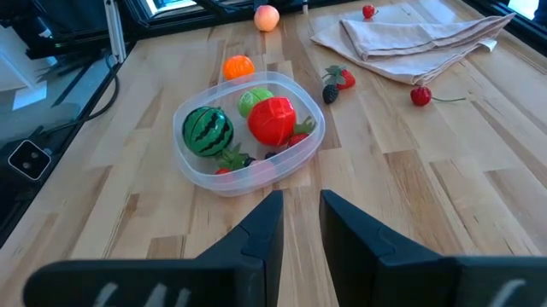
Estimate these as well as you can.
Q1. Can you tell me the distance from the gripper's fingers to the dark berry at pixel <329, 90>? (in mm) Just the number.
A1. 302

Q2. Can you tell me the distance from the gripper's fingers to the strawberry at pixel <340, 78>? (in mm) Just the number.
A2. 321

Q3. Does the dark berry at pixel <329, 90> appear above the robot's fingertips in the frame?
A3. yes

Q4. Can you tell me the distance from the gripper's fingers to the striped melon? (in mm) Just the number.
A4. 219

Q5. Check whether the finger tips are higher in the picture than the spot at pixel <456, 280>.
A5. yes

